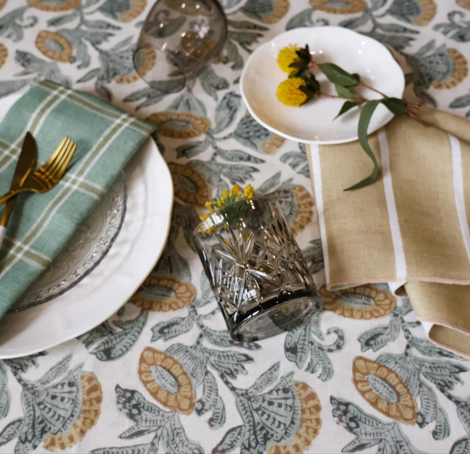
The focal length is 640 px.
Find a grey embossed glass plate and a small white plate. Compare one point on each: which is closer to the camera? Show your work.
Grey embossed glass plate: at (80, 250), depth ≈ 58.7 cm
Small white plate: at (320, 109), depth ≈ 64.7 cm
Compare the depths: 58.7 < 64.7
Answer: grey embossed glass plate
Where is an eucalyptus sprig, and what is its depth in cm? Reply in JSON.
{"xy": [343, 92], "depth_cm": 63.8}
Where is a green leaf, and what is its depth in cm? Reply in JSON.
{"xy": [365, 143], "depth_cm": 59.0}
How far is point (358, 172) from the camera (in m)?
0.602
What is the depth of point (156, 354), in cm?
56.1
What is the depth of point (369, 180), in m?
0.589
